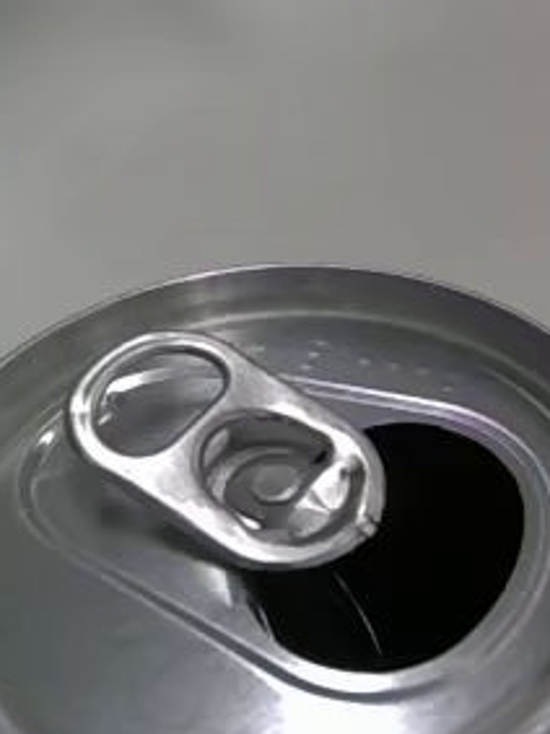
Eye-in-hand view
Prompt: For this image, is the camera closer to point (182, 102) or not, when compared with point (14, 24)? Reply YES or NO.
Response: YES.

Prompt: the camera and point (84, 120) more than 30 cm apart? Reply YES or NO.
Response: YES.

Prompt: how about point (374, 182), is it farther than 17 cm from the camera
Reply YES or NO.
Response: YES.

